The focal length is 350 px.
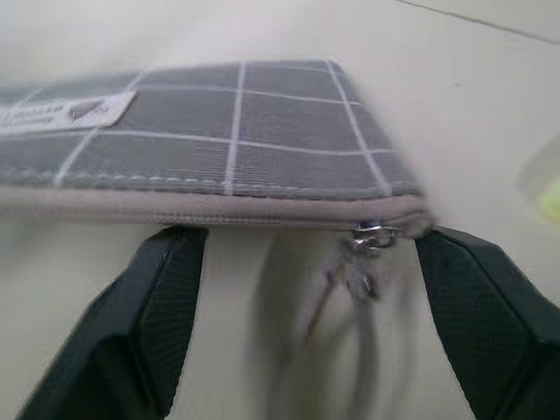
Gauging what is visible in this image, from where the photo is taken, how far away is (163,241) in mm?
74

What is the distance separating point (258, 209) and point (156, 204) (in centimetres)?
2.3

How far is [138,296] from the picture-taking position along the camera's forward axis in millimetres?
61

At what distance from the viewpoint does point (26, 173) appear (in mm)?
79

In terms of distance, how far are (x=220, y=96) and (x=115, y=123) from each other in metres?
0.037

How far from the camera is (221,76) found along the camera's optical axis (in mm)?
134

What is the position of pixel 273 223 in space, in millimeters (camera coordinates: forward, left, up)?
(82, 0, -3)

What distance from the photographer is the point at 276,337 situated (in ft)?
0.339

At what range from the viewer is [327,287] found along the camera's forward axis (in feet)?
0.350

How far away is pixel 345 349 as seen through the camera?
10.1cm

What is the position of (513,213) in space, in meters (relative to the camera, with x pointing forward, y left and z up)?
(0.123, -0.086, -0.001)

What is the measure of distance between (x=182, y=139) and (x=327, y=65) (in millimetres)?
99

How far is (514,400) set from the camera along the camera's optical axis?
6.0 centimetres

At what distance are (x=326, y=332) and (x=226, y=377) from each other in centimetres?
3.2

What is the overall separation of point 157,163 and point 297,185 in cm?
3.5

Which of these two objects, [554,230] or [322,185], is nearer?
[322,185]

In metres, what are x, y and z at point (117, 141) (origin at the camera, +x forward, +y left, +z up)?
(0.095, 0.043, 0.019)

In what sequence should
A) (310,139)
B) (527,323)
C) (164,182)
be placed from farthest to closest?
(310,139) > (164,182) > (527,323)

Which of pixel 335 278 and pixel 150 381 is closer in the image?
pixel 150 381

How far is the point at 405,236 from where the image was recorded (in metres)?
0.088

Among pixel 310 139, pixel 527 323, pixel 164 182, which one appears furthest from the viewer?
pixel 310 139

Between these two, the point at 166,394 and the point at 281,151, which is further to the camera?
the point at 281,151

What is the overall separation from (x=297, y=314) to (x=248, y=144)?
53 millimetres
